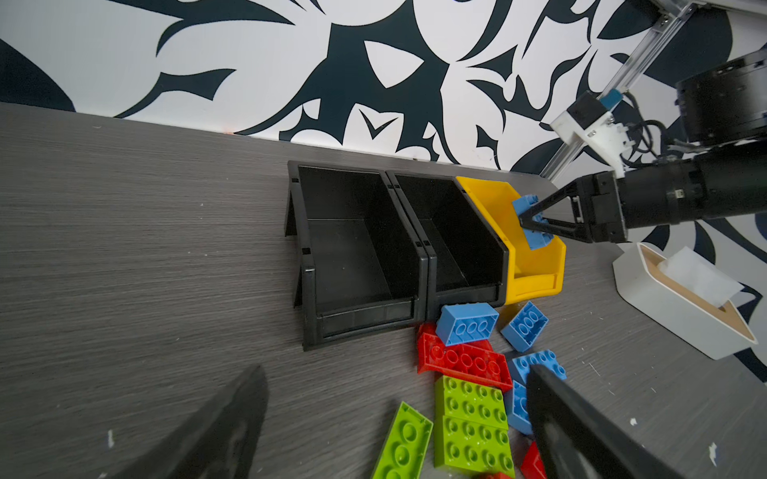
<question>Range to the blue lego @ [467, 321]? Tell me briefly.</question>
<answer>Close to 0.283 metres.</answer>
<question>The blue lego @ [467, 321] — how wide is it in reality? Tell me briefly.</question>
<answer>0.040 metres, roughly.</answer>
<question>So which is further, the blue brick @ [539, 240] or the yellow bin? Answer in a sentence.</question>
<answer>The yellow bin sits farther back.</answer>
